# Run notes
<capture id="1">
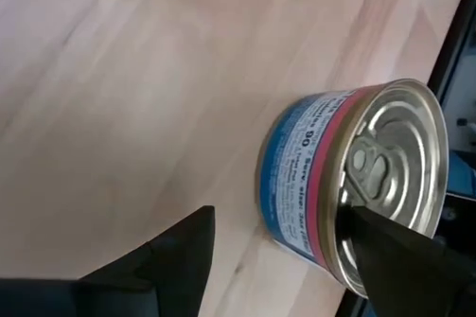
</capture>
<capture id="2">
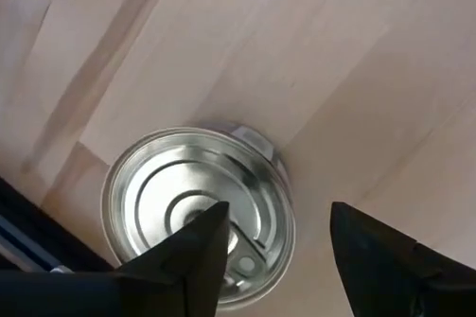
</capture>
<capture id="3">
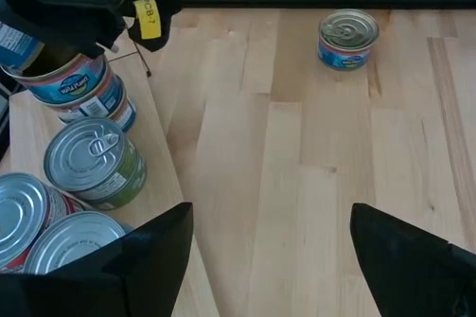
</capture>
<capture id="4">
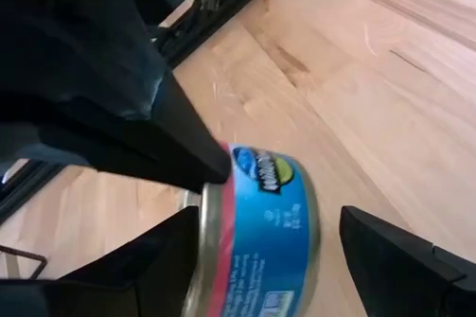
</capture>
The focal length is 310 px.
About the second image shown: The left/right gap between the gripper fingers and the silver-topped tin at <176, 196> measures 1.5 inches left.
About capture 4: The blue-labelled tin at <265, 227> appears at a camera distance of 3.8 inches.
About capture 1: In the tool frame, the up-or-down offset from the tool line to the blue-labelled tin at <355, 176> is 0.6 inches up.
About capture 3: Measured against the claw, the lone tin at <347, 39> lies right.
